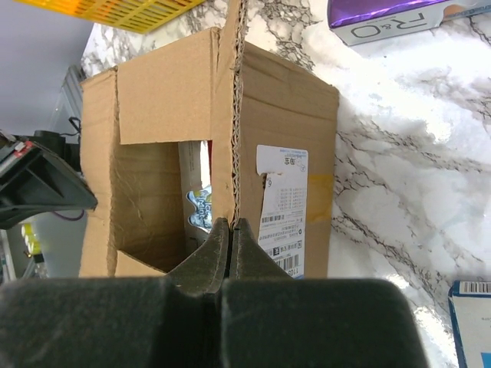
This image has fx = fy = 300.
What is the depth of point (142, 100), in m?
0.253
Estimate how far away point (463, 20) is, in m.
0.252
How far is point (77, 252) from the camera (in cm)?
74.0
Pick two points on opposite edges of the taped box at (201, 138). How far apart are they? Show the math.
True size ≈ 27.3 cm
Opposite edges: (82, 137), (334, 140)
Apparent size = √((334 − 82)² + (140 − 137)²) = 252 px
